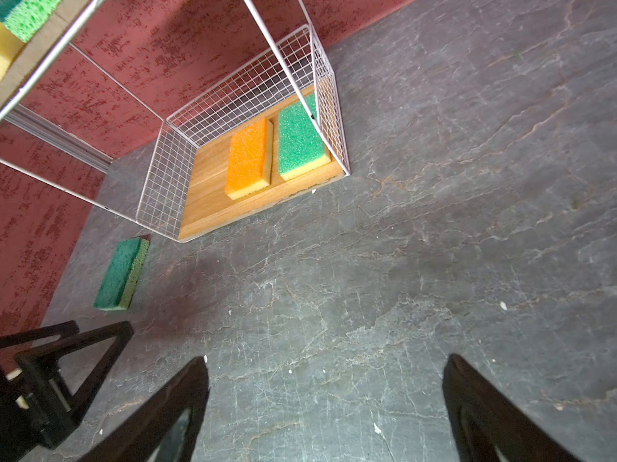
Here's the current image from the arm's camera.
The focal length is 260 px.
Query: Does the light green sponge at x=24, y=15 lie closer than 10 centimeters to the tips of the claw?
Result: No
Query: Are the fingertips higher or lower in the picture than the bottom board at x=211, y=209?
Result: Lower
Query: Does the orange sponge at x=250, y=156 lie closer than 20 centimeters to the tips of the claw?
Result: No
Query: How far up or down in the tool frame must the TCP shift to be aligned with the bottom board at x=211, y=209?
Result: Down by 7.6 centimeters
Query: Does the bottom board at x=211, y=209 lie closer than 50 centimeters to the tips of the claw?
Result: Yes
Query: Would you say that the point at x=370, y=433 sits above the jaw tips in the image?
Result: No
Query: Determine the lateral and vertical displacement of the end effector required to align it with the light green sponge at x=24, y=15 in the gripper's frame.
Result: Left by 21.2 centimeters; up by 13.0 centimeters
